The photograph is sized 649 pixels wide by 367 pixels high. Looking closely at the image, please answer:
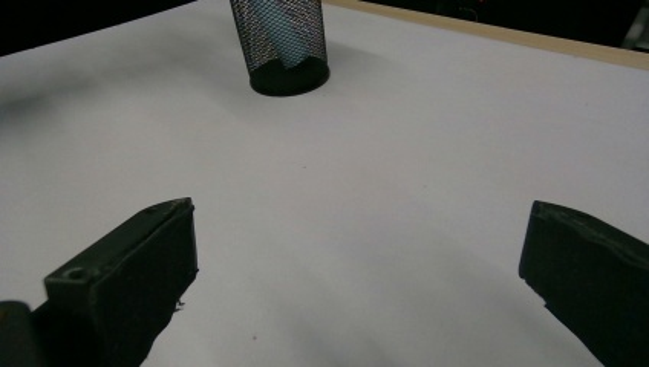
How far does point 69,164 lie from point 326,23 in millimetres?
341

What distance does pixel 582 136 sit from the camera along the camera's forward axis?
0.779ft

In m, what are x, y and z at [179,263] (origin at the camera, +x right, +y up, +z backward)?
(-0.035, -0.020, -0.080)

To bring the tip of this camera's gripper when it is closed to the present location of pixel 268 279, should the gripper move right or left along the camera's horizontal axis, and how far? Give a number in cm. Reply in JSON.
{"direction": "left", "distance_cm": 3.8}

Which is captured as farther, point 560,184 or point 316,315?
point 560,184

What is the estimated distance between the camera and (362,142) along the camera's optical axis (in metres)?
0.256

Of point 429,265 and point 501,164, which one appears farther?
point 501,164

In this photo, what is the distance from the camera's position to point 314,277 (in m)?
0.176

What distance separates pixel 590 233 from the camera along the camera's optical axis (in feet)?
0.216

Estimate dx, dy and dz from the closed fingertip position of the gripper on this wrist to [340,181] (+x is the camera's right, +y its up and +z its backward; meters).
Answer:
(0.002, 0.008, -0.115)

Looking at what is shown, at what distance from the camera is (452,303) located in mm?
158

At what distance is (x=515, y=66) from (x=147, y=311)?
0.365 metres

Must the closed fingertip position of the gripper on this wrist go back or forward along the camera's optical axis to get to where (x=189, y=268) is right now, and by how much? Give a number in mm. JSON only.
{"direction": "back", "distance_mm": 28}

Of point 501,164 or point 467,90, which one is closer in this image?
point 501,164

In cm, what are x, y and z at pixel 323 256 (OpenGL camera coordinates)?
(0.0, -4.1, -18.6)

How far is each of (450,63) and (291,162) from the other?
8.14 inches

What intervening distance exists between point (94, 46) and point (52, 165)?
30.4 centimetres

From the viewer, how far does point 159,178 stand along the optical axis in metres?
0.250

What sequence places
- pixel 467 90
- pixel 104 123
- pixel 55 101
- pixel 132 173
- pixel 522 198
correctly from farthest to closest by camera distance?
pixel 55 101, pixel 104 123, pixel 467 90, pixel 132 173, pixel 522 198

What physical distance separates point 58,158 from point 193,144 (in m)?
0.119

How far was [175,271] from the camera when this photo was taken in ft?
0.257

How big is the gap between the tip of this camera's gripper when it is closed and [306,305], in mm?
78

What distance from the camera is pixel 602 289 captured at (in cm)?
6.3

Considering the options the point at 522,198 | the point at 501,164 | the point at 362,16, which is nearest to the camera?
the point at 522,198

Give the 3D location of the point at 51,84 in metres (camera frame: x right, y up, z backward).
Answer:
(-0.330, 0.119, -0.400)

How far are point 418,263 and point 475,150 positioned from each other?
10.7cm

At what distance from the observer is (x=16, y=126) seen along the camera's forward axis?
1.094 feet
